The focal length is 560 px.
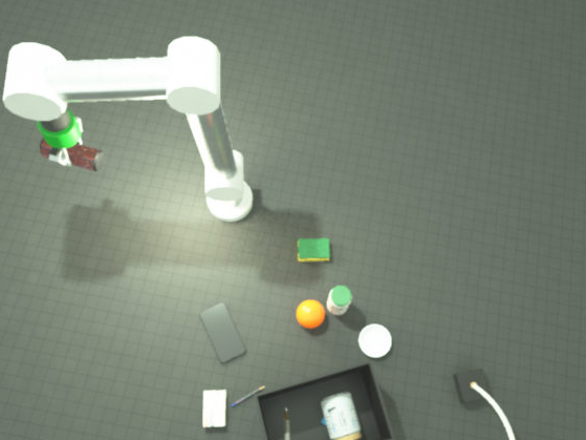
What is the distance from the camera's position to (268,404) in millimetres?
1510

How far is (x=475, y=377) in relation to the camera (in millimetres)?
1504

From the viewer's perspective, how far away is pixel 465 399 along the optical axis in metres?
1.48

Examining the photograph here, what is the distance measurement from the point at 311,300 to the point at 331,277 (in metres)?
0.12

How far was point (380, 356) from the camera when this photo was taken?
1.56 m

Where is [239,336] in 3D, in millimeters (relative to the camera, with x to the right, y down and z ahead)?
(-147, 323, 1570)

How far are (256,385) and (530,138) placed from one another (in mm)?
1179

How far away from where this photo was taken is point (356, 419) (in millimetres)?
1438

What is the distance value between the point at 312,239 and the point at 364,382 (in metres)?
0.43

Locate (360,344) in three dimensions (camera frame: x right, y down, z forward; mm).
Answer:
(187, 348, 1550)

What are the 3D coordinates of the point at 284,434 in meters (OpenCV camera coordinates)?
(-0.022, 0.565, 1.474)

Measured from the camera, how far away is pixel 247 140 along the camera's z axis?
1800 mm

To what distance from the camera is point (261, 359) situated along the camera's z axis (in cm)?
155.6

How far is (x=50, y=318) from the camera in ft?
5.22

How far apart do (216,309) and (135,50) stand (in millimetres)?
905

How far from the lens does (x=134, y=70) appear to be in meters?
1.11

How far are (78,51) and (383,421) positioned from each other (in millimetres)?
1478

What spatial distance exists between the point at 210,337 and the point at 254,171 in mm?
521
